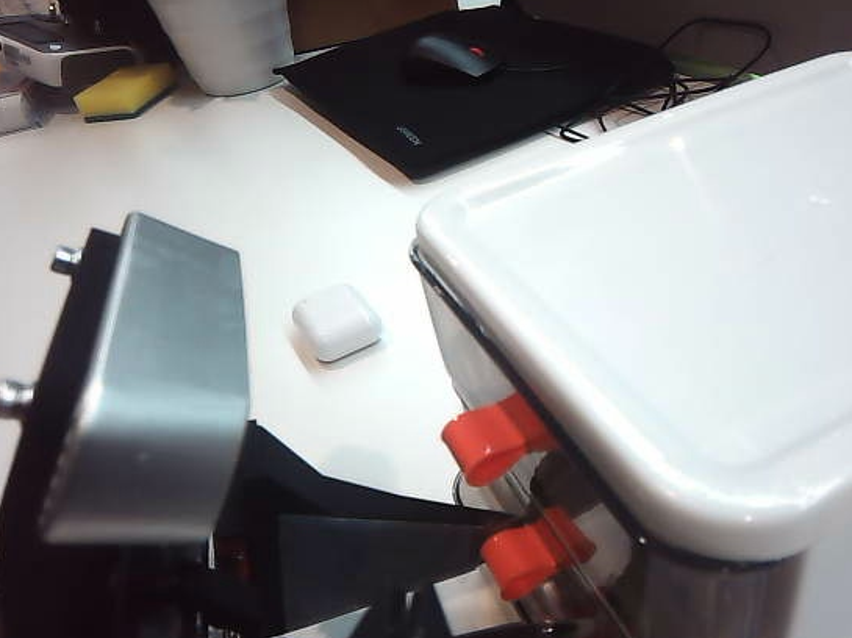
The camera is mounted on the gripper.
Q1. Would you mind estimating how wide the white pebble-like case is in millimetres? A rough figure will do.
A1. 42 millimetres

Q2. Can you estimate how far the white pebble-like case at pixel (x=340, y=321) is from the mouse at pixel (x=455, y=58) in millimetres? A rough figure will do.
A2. 382 millimetres

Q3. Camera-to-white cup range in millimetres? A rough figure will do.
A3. 787 millimetres

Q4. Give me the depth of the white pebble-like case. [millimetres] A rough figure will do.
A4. 409 millimetres

